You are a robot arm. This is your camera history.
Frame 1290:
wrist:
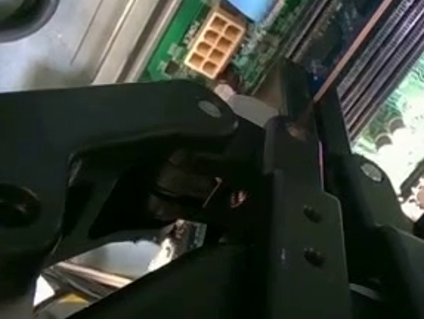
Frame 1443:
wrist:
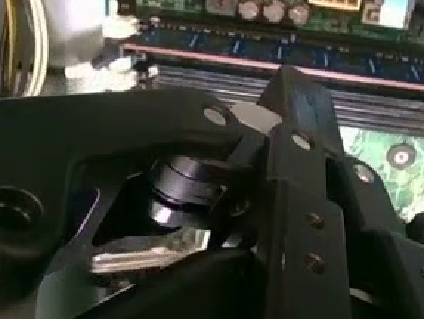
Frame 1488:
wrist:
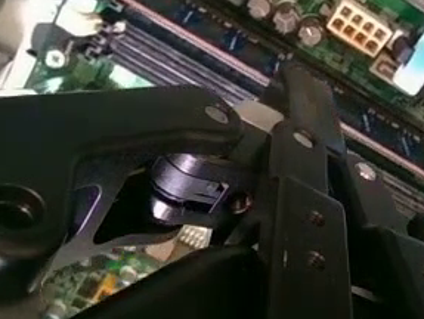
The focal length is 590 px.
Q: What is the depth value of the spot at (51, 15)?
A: approximately 20.4 cm
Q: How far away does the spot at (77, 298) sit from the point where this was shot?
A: approximately 25.9 cm
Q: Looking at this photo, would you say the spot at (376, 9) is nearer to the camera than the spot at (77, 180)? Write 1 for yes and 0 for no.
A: 0
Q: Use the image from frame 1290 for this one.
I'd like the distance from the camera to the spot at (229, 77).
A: approximately 17.3 cm
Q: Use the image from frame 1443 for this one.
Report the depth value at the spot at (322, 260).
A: approximately 8.3 cm
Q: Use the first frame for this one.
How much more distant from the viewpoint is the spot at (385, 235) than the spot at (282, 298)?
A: approximately 2.4 cm
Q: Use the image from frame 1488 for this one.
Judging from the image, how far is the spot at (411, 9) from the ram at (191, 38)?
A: approximately 7.2 cm
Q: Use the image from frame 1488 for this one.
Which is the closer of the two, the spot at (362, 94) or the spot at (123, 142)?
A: the spot at (123, 142)
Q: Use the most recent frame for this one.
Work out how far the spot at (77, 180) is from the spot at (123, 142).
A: approximately 1.0 cm
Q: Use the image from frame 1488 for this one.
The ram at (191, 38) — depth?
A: approximately 16.6 cm
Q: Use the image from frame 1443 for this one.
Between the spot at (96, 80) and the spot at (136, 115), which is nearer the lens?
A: the spot at (136, 115)
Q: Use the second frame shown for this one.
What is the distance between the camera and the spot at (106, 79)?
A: approximately 22.4 cm
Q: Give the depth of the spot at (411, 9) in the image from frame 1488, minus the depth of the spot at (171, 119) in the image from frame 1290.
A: 7.4 cm
